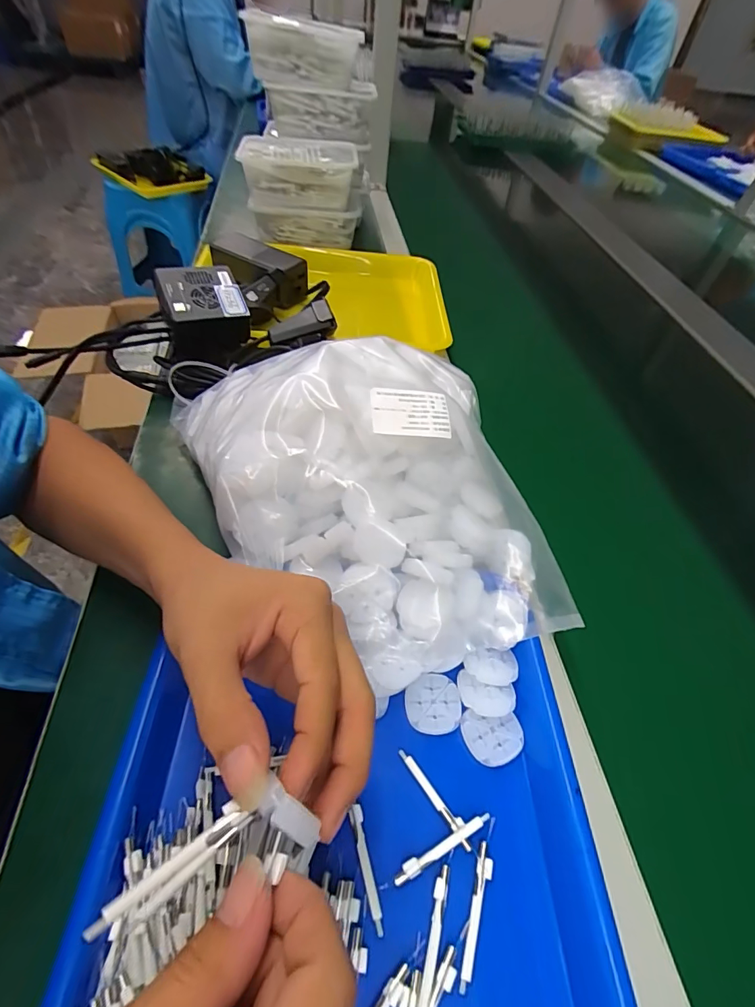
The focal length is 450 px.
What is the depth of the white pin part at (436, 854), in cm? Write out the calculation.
Edge pixels: (393, 881), (489, 814)
Real size ≈ 6.2 cm
Size in the image = √((489 - 393)² + (881 - 814)²) = 117 px
Distance = focal length · real size / size in the image = 450 · 6.2 / 117 = 23.8 cm
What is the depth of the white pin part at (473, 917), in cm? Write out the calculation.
Edge pixels: (486, 842), (461, 994)
Real size ≈ 7.7 cm
Size in the image = √((486 - 461)² + (994 - 842)²) = 154 px
Distance = focal length · real size / size in the image = 450 · 7.7 / 154 = 22.5 cm
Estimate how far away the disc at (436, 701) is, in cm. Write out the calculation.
Edge pixels: (433, 673), (433, 736)
Real size ≈ 4.0 cm
Size in the image = 736 - 673 = 63 px
Distance = focal length · real size / size in the image = 450 · 4.0 / 63 = 28.6 cm
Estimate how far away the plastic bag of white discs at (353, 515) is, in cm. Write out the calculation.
Edge pixels: (304, 346), (449, 671)
Real size ≈ 27.3 cm
Size in the image = √((449 - 304)² + (671 - 346)²) = 356 px
Distance = focal length · real size / size in the image = 450 · 27.3 / 356 = 34.5 cm
